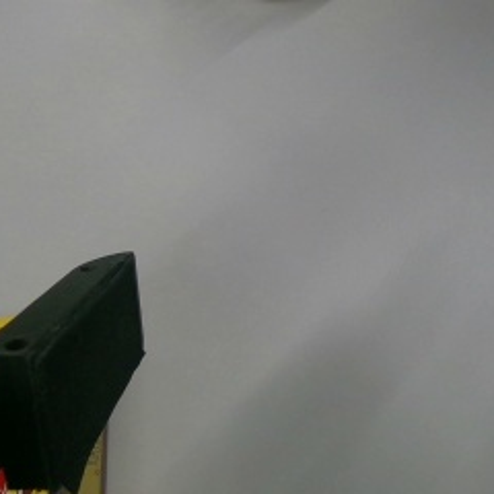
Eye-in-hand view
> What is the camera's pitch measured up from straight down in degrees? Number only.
34
